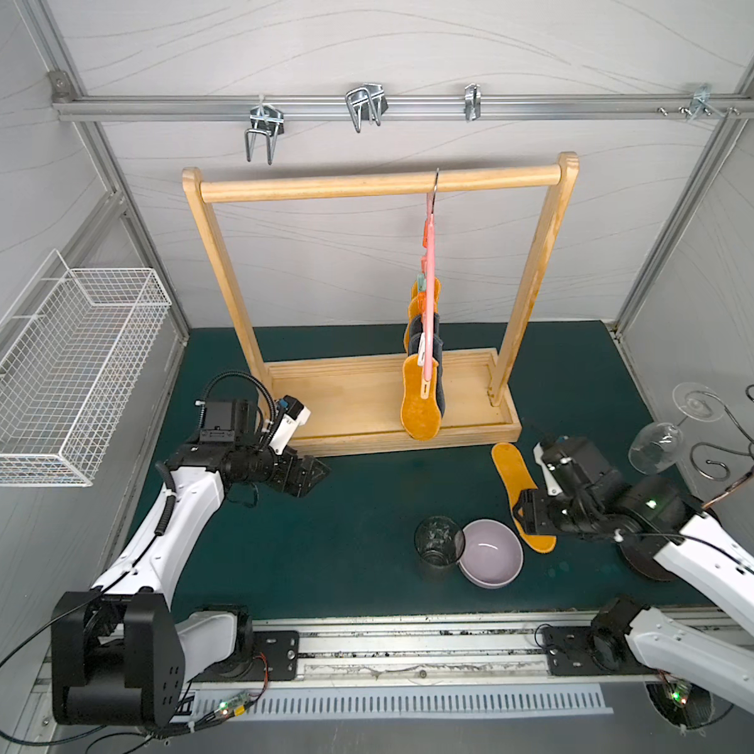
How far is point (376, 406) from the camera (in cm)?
111.6
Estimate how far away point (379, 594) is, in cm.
81.4
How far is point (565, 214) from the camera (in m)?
0.689
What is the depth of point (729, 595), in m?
0.460
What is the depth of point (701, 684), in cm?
56.2
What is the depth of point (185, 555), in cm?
50.0
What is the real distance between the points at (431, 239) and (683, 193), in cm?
65.4
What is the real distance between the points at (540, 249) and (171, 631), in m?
0.697
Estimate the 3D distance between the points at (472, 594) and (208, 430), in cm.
53.0
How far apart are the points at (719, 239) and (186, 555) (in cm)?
108.7
